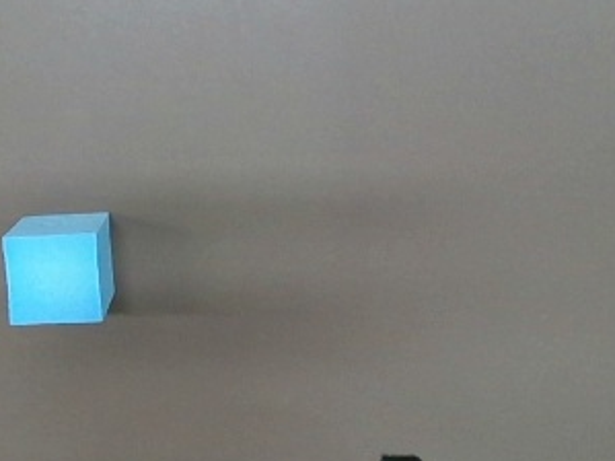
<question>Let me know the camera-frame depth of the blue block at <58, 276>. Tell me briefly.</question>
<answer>Estimated at 19.6 inches.</answer>
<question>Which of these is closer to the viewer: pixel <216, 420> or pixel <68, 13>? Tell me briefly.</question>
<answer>The closer one is pixel <68, 13>.</answer>
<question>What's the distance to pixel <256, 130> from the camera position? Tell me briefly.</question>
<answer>Somewhere near 21.7 inches.</answer>
